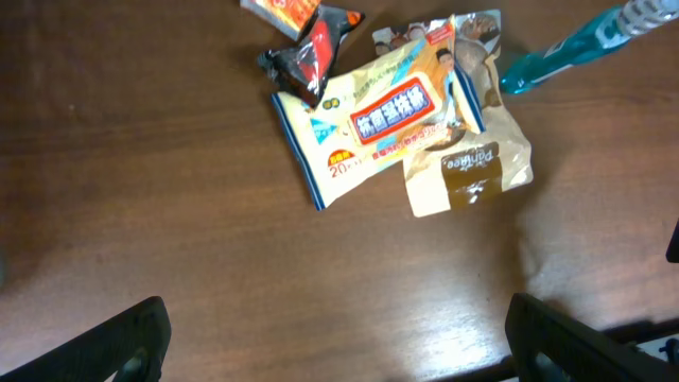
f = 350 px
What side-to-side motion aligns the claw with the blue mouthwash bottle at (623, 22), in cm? right by 25.8 cm
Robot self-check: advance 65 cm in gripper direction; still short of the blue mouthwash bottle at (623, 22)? no
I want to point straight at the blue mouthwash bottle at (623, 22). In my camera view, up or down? up
